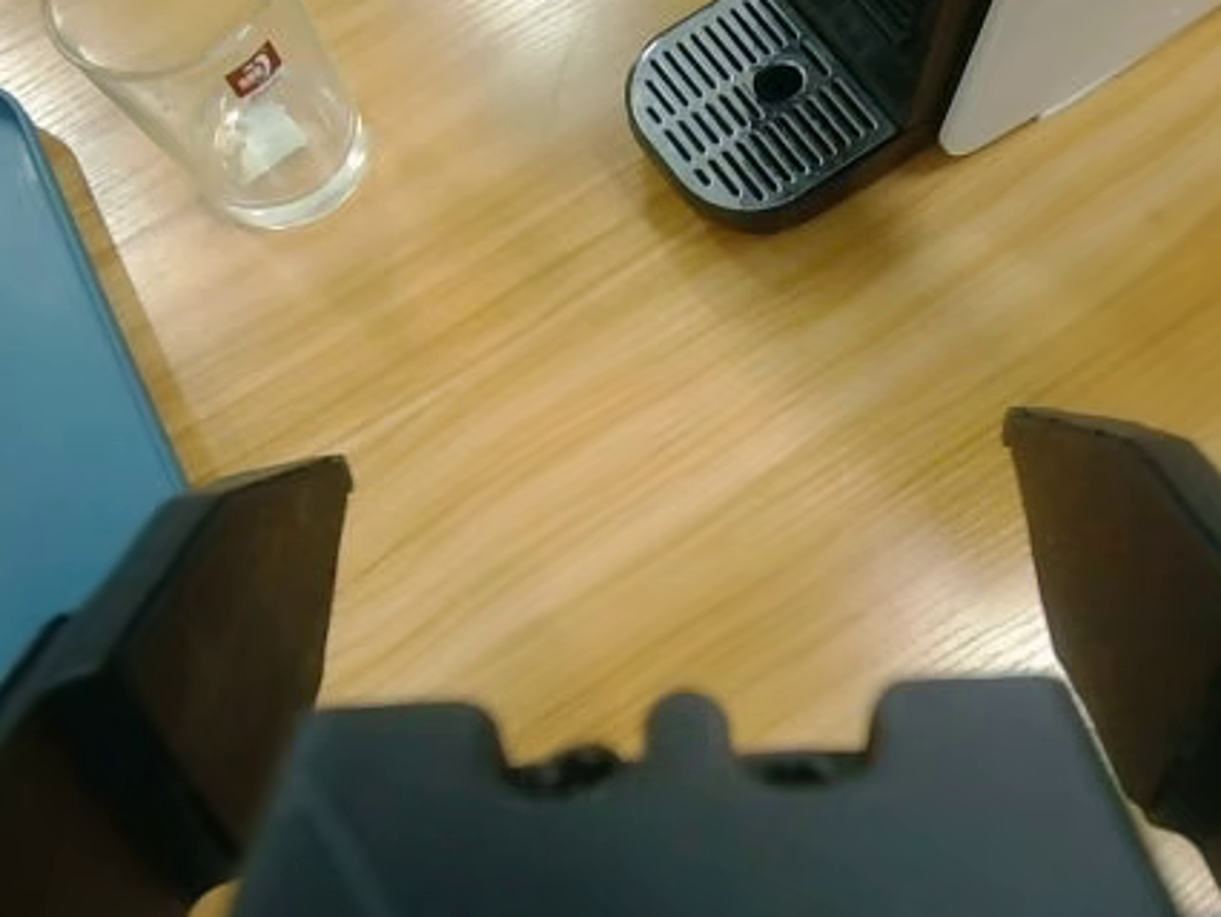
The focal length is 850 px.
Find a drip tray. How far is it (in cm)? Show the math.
Location: (746, 107)
Edges: (673, 26), (827, 200)
Span in pixels = √((827 − 673)² + (200 − 26)²) = 232 px
Real span ≈ 8.7 cm
Distance from the camera = focal length × real span / span in pixels = 850 × 8.7 / 232 = 31.9 cm
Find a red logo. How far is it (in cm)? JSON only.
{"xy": [247, 78], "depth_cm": 25.7}
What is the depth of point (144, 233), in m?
0.325
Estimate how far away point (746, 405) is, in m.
0.306
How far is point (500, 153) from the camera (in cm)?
33.1
